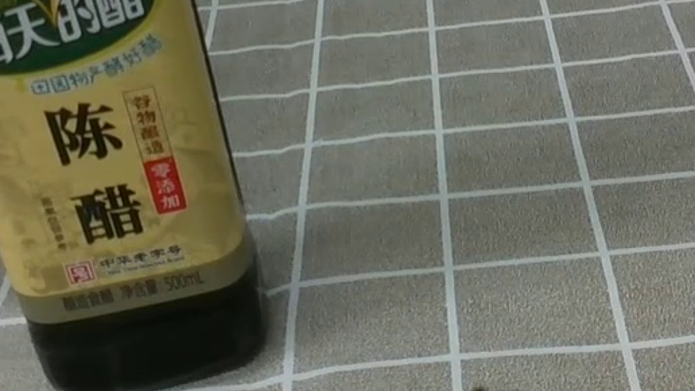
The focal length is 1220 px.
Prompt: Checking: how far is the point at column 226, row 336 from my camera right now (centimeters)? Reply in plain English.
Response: That's 36.0 centimetres.

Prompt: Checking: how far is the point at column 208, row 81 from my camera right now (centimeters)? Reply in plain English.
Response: That's 33.0 centimetres.

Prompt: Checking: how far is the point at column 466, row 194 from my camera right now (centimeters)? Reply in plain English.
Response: That's 41.8 centimetres.

